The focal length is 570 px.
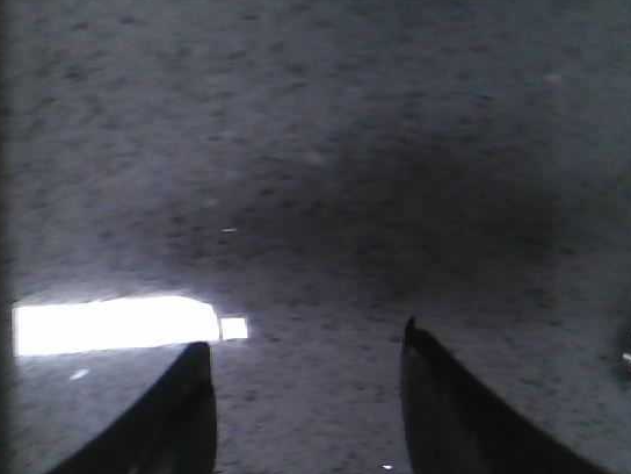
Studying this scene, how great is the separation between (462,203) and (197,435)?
0.138 meters

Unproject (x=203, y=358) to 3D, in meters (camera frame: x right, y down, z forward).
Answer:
(-0.021, 0.023, 0.107)

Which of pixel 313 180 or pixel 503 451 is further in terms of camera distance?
pixel 313 180

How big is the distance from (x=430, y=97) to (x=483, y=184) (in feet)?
0.118

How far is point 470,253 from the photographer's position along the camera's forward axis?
0.677ft

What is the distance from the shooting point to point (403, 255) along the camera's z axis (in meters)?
0.205

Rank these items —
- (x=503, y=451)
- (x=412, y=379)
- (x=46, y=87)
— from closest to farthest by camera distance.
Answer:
1. (x=503, y=451)
2. (x=412, y=379)
3. (x=46, y=87)

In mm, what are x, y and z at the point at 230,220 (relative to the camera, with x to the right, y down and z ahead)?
(-30, -6, 199)

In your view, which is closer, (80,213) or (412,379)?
(412,379)

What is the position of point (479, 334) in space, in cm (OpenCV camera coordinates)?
(5.9, 3.5, 21.0)

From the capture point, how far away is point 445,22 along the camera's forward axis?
197 millimetres

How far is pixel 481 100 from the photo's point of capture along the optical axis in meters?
0.201

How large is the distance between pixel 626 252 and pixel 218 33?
0.537ft

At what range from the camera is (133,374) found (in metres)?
0.202

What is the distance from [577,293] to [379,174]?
83 millimetres

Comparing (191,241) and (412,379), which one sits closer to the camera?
(412,379)

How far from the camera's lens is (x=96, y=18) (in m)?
0.188

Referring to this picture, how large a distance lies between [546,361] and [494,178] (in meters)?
0.070

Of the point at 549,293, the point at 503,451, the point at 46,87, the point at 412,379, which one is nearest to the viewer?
the point at 503,451

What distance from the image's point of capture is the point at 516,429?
8.0 centimetres

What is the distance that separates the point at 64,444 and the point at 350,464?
10.2cm

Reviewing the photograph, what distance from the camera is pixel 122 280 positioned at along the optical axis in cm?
19.8

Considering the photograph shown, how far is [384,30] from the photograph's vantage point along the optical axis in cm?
19.6
